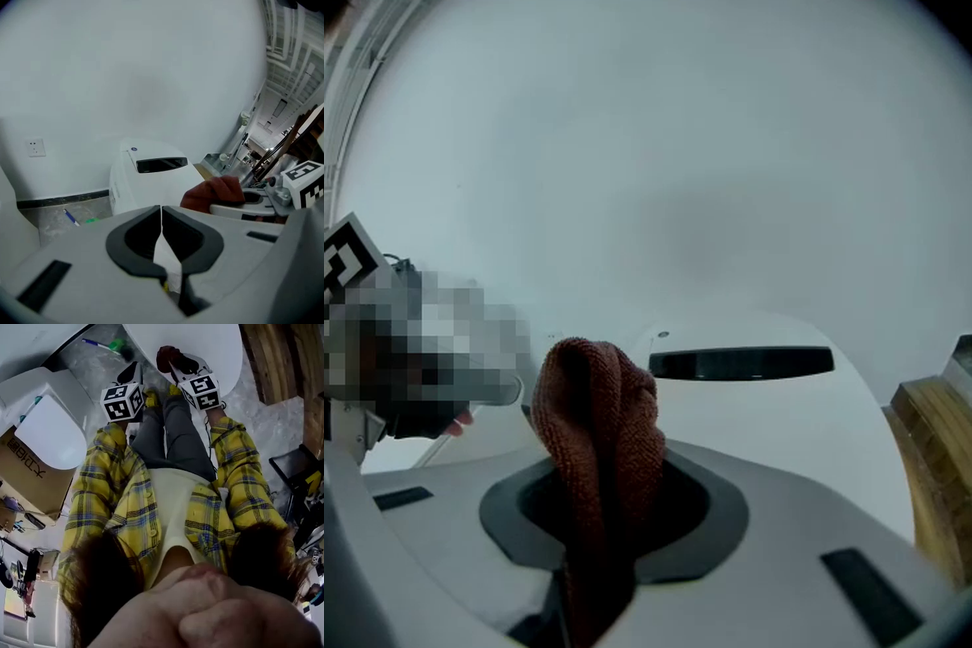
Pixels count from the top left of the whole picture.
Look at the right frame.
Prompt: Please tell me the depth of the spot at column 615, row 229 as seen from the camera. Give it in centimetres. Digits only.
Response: 44.8

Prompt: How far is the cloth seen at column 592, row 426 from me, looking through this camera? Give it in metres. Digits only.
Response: 0.072

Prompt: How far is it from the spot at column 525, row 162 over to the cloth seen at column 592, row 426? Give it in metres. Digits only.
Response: 0.637

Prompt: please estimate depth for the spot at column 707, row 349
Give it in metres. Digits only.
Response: 0.306

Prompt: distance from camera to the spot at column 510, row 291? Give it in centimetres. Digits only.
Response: 56.3

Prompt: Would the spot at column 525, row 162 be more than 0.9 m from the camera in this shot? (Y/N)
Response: N

